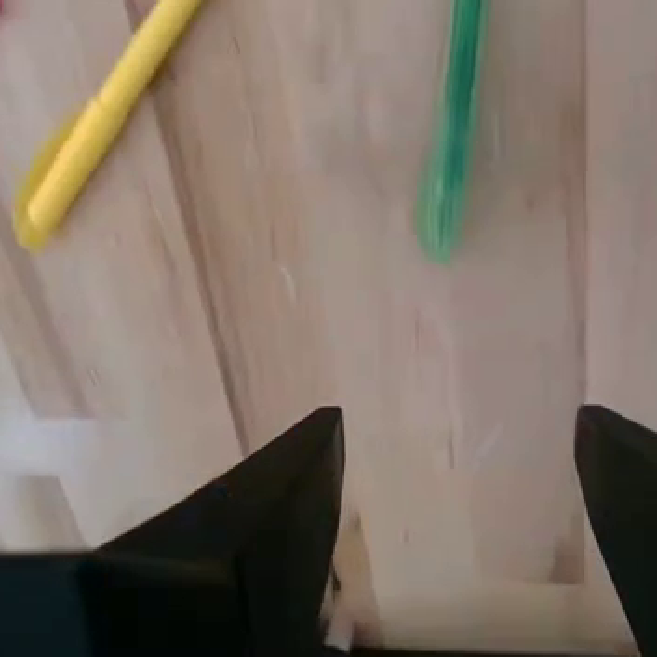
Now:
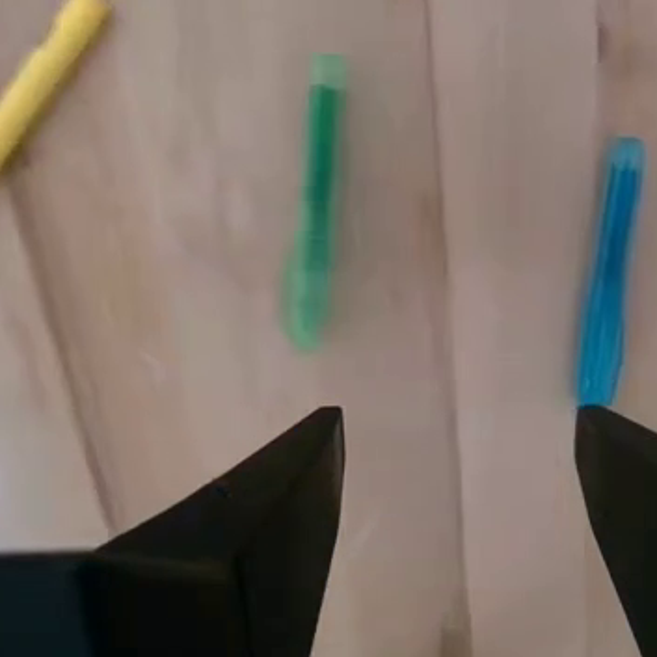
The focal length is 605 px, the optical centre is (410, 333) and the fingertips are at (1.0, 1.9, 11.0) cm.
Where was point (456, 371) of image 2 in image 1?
[590, 282]
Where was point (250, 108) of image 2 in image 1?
[392, 13]
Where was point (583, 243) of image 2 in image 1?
out of view
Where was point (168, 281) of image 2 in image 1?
[305, 194]
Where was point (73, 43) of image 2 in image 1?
out of view
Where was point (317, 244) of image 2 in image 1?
[454, 157]
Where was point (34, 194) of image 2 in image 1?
[179, 108]
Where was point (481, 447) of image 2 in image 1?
[609, 361]
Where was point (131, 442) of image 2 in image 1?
[263, 355]
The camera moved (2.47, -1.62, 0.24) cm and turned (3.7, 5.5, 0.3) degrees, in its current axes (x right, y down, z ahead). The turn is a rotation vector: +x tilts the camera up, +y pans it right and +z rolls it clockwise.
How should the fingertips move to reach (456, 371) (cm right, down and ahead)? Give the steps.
Same point in image 1: (590, 282)
Lens distortion: small
With the camera's turn undone = (590, 282) rotated by (-3.7, -5.5, -0.3) degrees = (528, 321)
Parallax in x = 528 − 456 = 72 px
Pixels from centre = 528 − 410 = 118 px
Depth = (focal length × move right − pixels from centre × move ahead) ÷ parallax = (605 × 2.47 − 118 × 0.24) ÷ 72 = (1494.35 − 28.32) ÷ 72 = 1466.03 ÷ 72 = 20.4 cm
Right of the camera = (x − centre x) × depth ÷ focal length = (456 − 410) × 20.4 ÷ 605 = 1.6 cm
Down from the camera = (y − centre y) × depth ÷ focal length = (371 − 333) × 20.4 ÷ 605 = 1.3 cm
From the fingertips = (right, down, depth) − fingertips = (1.6, 1.3, 20.4) − (1.0, 1.9, 11.0) = (0.6, -0.6, 9.4) cm
Between the fingers? no
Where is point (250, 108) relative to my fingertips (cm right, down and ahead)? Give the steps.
Same point in image 1: (392, 13)
Lens distortion: small
With the camera's turn undone = (392, 13) rotated by (-3.7, -5.5, -0.3) degrees = (333, 60)
Parallax in x = 333 − 250 = 83 px
Pixels from centre = 333 − 410 = -77 px
Depth = (focal length × move right − pixels from centre × move ahead) ÷ parallax = (605 × 2.47 − (-77) × 0.24) ÷ 83 = (1494.35 − (-18.48)) ÷ 83 = 1512.83 ÷ 83 = 18.2 cm
Right of the camera = (x − centre x) × depth ÷ focal length = (250 − 410) × 18.2 ÷ 605 = -4.8 cm
Down from the camera = (y − centre y) × depth ÷ focal length = (108 − 333) × 18.2 ÷ 605 = -6.8 cm
From the fingertips = (right, down, depth) − fingertips = (-4.8, -6.8, 18.2) − (1.0, 1.9, 11.0) = (-5.8, -8.7, 7.2) cm
Between the fingers? no
